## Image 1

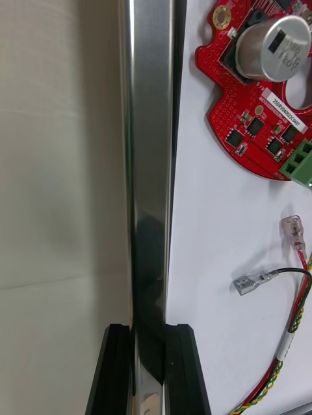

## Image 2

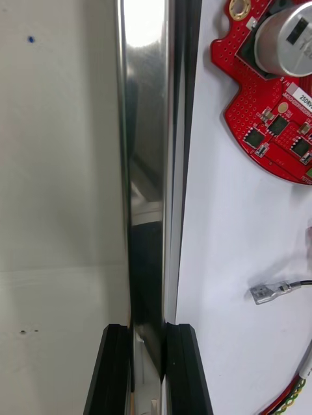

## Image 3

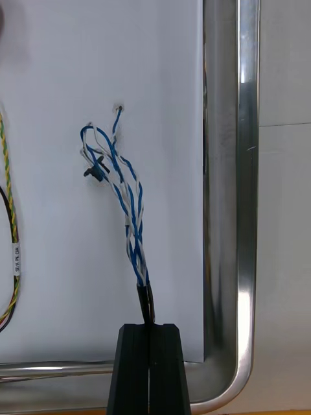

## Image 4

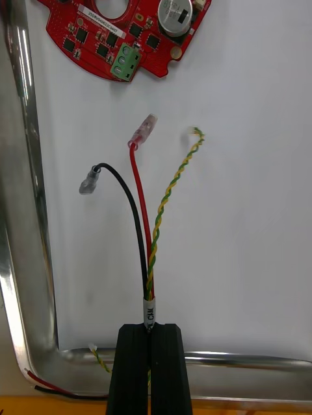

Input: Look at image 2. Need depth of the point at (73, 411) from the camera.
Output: It's roughly 17.7 centimetres from the lens.
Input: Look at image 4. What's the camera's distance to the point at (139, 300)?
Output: I'd say 19.2 centimetres.
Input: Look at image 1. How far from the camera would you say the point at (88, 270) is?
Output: 12.0 centimetres from the camera.
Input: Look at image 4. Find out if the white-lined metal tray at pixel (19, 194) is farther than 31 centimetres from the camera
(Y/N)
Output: N.
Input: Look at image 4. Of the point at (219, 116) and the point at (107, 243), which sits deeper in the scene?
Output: The farther one is the point at (107, 243).
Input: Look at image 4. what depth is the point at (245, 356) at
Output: The point at (245, 356) sits about 20.1 centimetres away.
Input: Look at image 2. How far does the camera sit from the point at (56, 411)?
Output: The point at (56, 411) sits about 17.5 centimetres away.
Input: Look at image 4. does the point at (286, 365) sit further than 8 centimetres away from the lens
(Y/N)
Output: Y.
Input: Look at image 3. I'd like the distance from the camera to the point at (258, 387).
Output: 20.2 centimetres.
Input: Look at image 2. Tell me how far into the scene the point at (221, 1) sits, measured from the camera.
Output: Maybe 10.3 centimetres.
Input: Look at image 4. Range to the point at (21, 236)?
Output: About 16.1 centimetres from the camera.
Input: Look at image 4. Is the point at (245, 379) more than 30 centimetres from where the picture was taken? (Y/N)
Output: N.
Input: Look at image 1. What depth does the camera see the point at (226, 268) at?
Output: It's 14.7 centimetres away.
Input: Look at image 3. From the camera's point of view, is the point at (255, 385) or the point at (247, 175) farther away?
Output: Farther: the point at (255, 385)
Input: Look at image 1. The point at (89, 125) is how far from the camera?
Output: 9.7 centimetres from the camera.
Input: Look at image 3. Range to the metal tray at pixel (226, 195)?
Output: 14.6 centimetres or so.
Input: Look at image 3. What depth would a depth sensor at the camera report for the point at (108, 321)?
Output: Around 18.6 centimetres.
